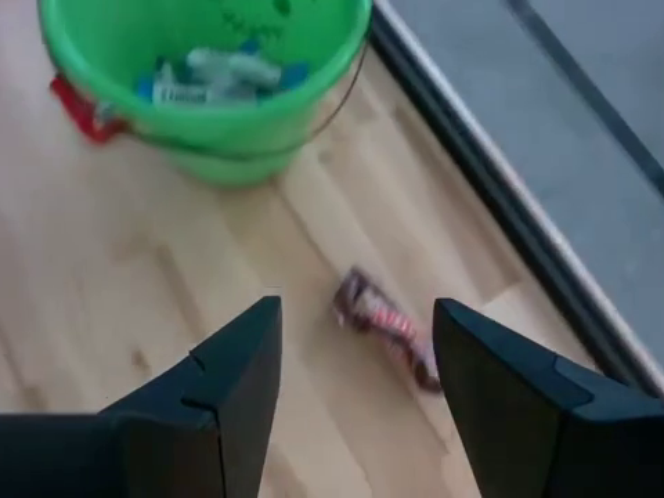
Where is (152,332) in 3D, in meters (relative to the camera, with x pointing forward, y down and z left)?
(0.302, 0.056, 0.121)

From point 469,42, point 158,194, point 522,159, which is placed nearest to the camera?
point 158,194

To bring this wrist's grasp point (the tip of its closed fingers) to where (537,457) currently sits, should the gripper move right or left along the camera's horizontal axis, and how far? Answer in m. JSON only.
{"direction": "right", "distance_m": 0.022}

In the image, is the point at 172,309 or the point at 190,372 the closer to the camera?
the point at 190,372

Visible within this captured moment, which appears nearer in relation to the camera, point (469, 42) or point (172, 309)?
point (172, 309)

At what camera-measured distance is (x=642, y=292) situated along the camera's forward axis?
1.27 m

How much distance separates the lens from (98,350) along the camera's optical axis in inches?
11.58

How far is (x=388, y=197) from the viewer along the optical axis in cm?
35.2

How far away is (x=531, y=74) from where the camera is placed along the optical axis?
4.877 ft

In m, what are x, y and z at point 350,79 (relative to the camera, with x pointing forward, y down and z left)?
(0.383, -0.144, -0.016)

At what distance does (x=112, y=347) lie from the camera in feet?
0.97

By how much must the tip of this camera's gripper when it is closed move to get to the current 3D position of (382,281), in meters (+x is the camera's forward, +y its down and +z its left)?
(0.221, 0.006, -0.027)

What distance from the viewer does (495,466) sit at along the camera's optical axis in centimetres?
8.0

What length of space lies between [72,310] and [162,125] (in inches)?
6.46

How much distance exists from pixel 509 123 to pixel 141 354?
54.30 inches

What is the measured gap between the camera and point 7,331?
29.2 centimetres

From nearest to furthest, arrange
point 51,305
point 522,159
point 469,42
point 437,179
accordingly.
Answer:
point 51,305, point 437,179, point 522,159, point 469,42

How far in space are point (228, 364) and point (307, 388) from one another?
0.24 m

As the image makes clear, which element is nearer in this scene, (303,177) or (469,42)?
(303,177)

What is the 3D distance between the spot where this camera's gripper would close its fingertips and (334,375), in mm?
208

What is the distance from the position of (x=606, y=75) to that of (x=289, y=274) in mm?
1655

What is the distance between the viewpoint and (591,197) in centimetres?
135.5

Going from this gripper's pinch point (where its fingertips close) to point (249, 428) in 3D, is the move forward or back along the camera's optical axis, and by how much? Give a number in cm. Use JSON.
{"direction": "back", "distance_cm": 3.5}

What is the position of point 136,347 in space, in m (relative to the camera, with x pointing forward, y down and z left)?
(0.297, 0.066, 0.130)

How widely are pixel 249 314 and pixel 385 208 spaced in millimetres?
265

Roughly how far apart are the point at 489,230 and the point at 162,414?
331 millimetres

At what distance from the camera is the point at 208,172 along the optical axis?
305mm
